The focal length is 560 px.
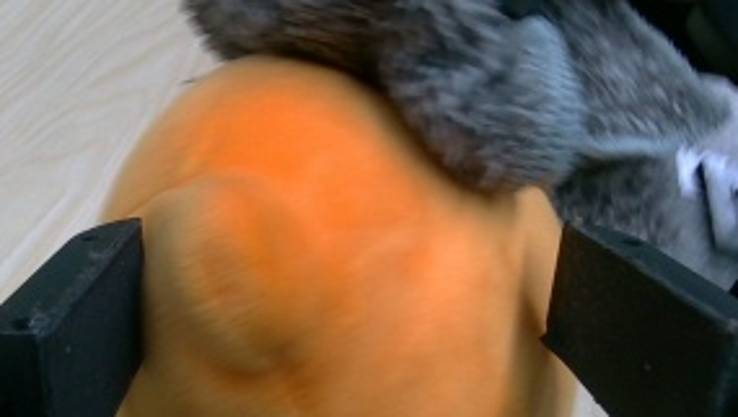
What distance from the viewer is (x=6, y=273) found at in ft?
0.600

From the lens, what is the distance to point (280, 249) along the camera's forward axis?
8.0 centimetres

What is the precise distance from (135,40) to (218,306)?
25.6 centimetres

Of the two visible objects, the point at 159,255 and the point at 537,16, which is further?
the point at 537,16

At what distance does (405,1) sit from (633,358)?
70 mm

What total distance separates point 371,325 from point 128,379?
4.0cm

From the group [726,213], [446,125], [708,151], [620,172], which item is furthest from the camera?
[708,151]

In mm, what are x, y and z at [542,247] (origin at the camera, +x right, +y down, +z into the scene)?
(32, 7, 110)

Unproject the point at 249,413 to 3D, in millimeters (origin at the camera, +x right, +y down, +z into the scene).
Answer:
(-17, 29, 78)

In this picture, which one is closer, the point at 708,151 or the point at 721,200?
the point at 721,200

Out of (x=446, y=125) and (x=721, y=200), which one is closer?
(x=446, y=125)

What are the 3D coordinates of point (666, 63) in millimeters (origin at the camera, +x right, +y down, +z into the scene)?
(75, -37, 154)

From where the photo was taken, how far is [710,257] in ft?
3.954

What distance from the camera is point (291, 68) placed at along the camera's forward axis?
4.49 inches

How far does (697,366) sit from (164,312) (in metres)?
0.070

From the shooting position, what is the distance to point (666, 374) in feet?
0.252

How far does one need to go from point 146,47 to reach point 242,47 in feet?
0.619

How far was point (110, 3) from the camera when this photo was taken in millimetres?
302

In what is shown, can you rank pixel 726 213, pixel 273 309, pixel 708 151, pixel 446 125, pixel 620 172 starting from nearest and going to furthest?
pixel 273 309
pixel 446 125
pixel 620 172
pixel 726 213
pixel 708 151

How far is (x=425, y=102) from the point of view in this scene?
0.106 metres

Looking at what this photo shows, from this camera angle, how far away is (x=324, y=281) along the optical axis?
94 mm

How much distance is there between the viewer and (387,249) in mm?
100
